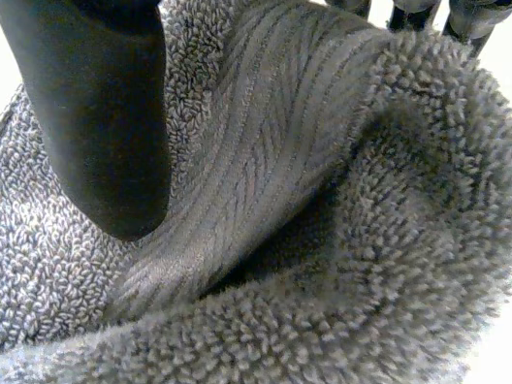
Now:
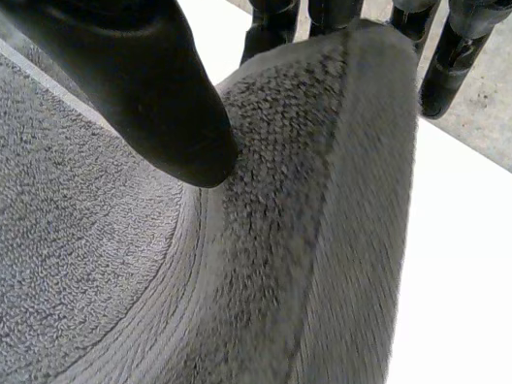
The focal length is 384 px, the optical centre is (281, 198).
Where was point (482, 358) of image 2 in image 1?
out of view
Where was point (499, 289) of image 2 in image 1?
out of view
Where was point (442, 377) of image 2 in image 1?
out of view
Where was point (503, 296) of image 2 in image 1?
out of view
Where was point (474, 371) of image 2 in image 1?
out of view
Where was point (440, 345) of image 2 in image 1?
out of view
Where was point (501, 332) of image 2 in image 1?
out of view
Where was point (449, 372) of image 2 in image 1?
out of view
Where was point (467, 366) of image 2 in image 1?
out of view
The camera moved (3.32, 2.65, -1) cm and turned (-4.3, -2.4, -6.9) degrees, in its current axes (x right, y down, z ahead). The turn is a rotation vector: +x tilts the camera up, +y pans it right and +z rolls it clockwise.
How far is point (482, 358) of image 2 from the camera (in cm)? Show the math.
Match in image 1: out of view, so can't triangulate
Depth ≈ 34.9 cm
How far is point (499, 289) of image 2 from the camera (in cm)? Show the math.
Match in image 1: out of view, so can't triangulate
Depth ≈ 41.0 cm
